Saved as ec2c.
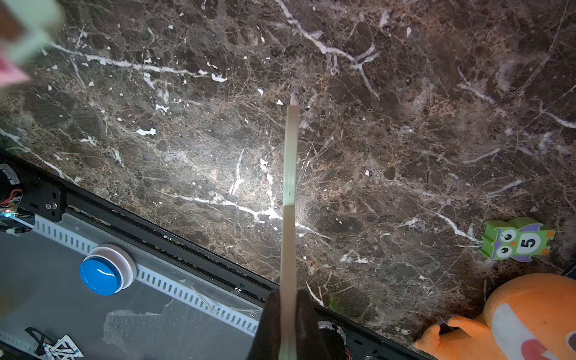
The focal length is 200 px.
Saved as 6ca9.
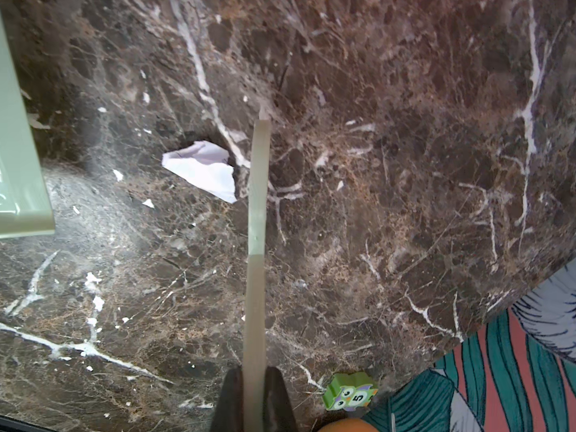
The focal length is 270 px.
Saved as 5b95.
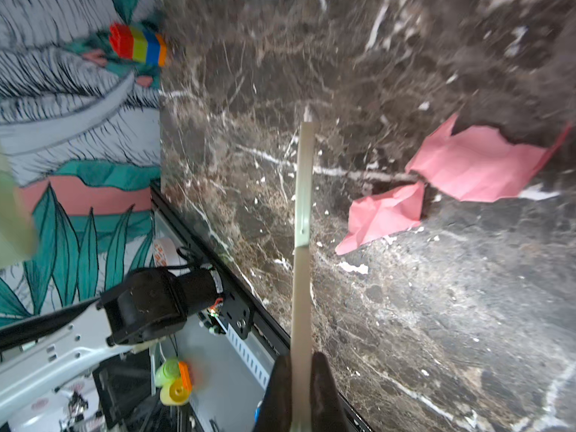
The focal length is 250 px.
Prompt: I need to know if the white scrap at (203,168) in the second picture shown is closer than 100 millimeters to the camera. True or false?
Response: False.

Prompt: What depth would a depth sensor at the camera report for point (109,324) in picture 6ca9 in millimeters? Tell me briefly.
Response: 225 millimeters, roughly.

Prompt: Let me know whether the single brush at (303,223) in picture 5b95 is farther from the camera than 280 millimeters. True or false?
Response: False.

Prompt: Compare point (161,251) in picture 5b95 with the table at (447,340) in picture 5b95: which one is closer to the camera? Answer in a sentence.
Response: Pretty sure it's the table at (447,340) in picture 5b95.

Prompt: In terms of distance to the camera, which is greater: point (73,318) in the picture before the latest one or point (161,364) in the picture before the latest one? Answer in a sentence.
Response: Point (161,364) in the picture before the latest one is more distant.

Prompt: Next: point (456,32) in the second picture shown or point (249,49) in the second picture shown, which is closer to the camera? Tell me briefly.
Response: Point (249,49) in the second picture shown, I think.

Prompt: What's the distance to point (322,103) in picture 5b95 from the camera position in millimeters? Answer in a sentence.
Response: That's 231 millimeters.

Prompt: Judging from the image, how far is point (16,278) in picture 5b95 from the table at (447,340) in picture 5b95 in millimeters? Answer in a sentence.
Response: That's roughly 740 millimeters.

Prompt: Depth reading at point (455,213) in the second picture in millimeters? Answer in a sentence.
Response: Point (455,213) in the second picture sits about 323 millimeters away.

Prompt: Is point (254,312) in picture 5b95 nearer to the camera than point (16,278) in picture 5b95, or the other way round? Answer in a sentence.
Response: Pretty sure it's point (254,312) in picture 5b95.

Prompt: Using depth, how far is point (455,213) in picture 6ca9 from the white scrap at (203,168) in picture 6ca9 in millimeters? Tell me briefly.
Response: Looks like 275 millimeters.

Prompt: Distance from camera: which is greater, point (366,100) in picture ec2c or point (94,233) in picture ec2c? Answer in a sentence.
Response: Point (94,233) in picture ec2c is farther.

